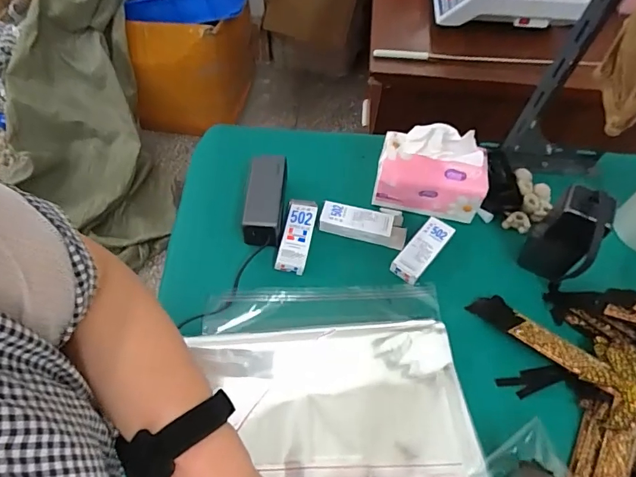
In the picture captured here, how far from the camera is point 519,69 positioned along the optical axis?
897 millimetres

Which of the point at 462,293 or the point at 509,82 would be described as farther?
the point at 509,82

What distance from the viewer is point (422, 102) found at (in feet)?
3.161

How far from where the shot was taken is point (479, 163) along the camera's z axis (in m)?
0.613

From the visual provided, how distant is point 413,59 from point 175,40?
90.7 cm

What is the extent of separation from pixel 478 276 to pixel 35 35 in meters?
1.470

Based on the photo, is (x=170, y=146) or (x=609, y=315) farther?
(x=170, y=146)

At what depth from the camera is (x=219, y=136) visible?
74.4 centimetres

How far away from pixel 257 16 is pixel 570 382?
179.5 cm

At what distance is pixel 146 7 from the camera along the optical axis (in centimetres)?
141.3

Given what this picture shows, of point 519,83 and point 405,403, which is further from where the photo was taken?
point 519,83

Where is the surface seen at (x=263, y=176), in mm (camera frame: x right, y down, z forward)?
(-76, -86, 614)

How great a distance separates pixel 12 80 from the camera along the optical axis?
53.41 inches

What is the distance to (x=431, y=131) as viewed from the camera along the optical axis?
62.8 centimetres

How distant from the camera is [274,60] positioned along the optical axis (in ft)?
6.641

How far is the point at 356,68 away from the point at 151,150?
985 mm

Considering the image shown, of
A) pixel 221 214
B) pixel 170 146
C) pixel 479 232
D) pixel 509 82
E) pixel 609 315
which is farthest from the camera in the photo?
pixel 170 146

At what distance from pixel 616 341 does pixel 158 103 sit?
1.579 metres

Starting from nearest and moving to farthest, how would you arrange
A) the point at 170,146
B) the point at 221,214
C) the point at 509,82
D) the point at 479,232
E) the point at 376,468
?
the point at 376,468
the point at 479,232
the point at 221,214
the point at 509,82
the point at 170,146

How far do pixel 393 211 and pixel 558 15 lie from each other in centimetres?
58.9

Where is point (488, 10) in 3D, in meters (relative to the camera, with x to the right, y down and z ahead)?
(0.342, -0.460, 0.915)

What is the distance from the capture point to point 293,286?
586 millimetres

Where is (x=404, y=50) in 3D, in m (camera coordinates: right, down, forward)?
(0.180, -0.391, 0.936)
